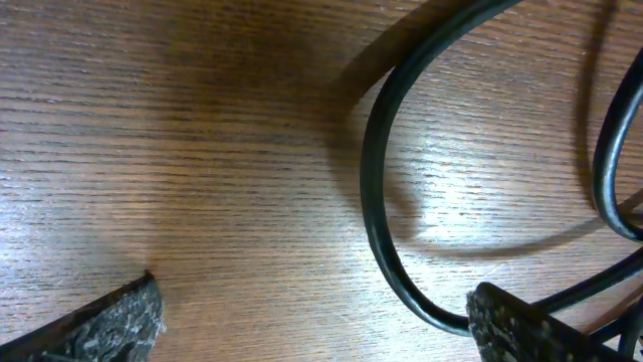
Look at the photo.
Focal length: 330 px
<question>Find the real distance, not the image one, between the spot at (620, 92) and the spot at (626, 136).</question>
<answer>The distance is about 2.3 cm.</answer>
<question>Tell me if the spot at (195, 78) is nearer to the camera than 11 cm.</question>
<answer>yes</answer>
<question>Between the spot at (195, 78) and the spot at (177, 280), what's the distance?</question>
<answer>About 6.0 cm.</answer>
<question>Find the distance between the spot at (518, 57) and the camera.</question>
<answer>The depth is 8.3 cm.</answer>
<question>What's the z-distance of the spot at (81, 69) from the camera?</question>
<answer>The spot at (81, 69) sits about 6.6 cm away.</answer>
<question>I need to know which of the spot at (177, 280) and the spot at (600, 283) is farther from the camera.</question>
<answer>The spot at (600, 283) sits farther back.</answer>
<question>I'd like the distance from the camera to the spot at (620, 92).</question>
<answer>It's 8.9 cm away.</answer>
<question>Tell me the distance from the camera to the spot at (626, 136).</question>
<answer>Looks like 10.3 cm.</answer>
